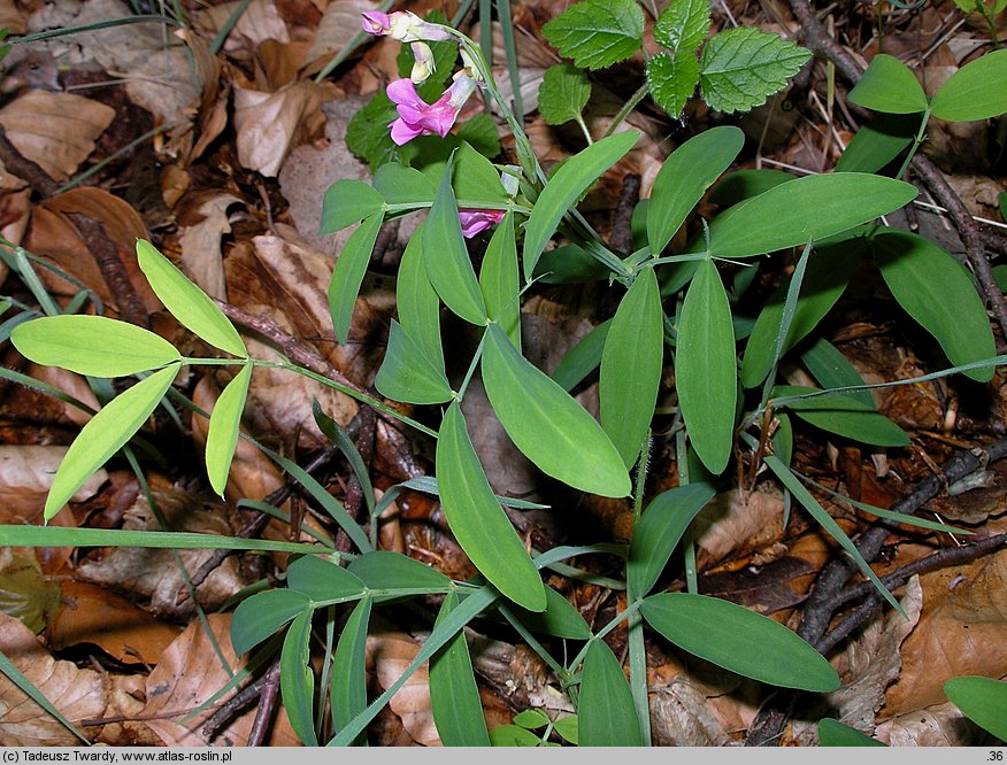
[request] Nearer to camera: the nettle-like leaf at <746, 68>, or the light green leaflet at <707, 369>? Return JSON.
[reply] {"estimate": "light green leaflet"}
[request] Would a 4 centimeters slot accommodate the nettle-like leaf at <746, 68> widthwise? Return JSON.
[reply] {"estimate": true}
[request] Distance between the light green leaflet at <707, 369> and the nettle-like leaf at <746, 68> please
Measure in cm. Return JSON.
[reply] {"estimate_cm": 9.7}
[request] How wide does the light green leaflet at <707, 369> measure (cm)? Return JSON.
[reply] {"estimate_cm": 1.3}
[request] What would a ruler say the light green leaflet at <707, 369> is, lengthwise (cm)? Return JSON.
[reply] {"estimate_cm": 4.7}
